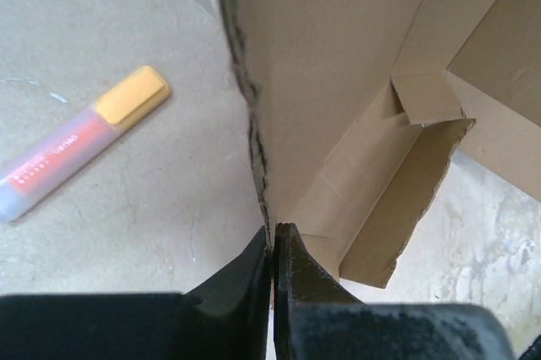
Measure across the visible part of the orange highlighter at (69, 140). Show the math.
Actual size ~ 2.4 cm
Edge pixels: (59, 127), (86, 163)
Apparent size = sqrt((86 - 59)**2 + (163 - 127)**2) = 45 px
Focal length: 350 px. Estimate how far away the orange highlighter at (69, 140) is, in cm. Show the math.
Depth = focal length * actual size / apparent size = 350 * 2.4 / 45 = 18.7 cm
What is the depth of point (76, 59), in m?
0.21
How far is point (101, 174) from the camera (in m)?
0.21
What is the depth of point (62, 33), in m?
0.21
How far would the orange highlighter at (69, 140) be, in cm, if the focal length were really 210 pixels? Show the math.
Depth = focal length * actual size / apparent size = 210 * 2.4 / 45 = 11.2 cm
